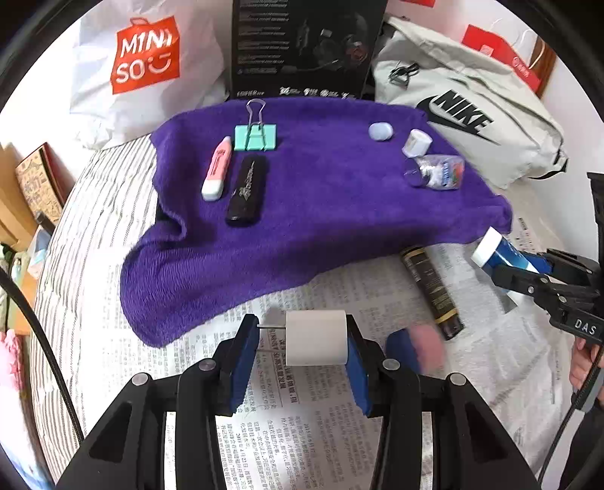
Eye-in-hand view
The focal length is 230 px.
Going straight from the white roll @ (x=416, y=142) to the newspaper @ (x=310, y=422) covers 29.6 cm.
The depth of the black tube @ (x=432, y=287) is 15.3 cm.
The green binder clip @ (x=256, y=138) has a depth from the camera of 20.7 cm.
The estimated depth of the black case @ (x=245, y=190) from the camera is 17.0 cm.
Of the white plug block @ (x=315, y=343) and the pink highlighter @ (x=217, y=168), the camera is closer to the white plug block.
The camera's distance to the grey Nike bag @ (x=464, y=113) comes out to 22.5 cm.
